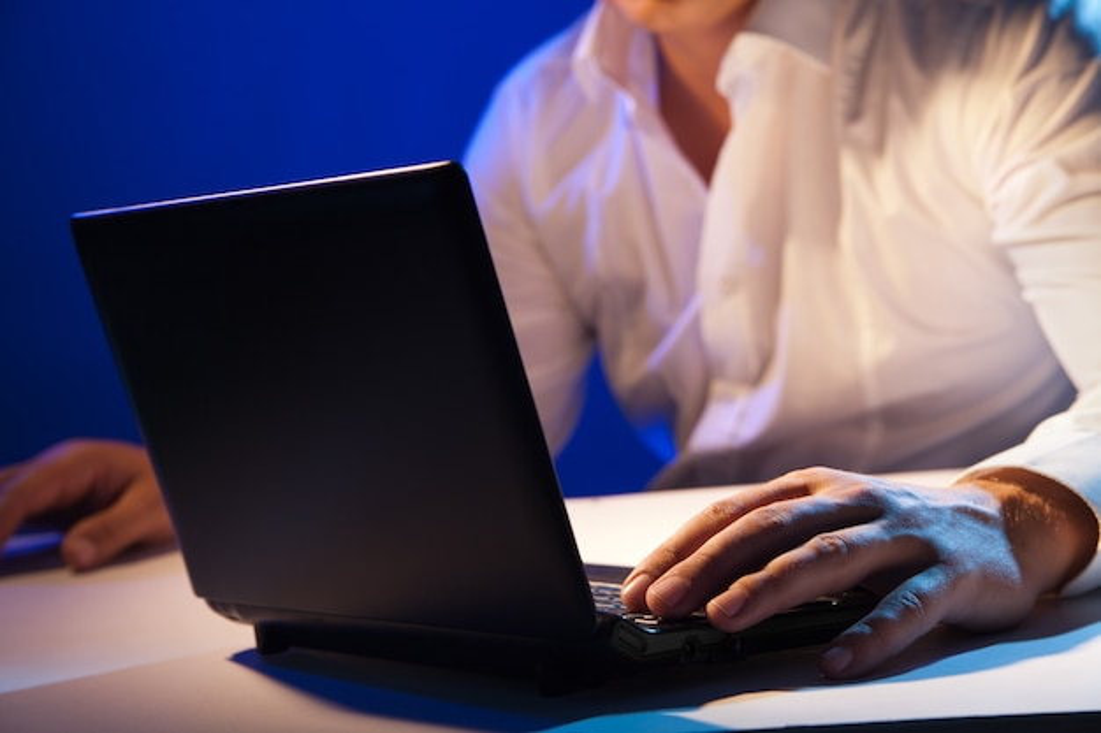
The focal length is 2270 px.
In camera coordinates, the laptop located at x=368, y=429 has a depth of 890 millimetres.
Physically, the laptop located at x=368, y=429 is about 280 millimetres in length.
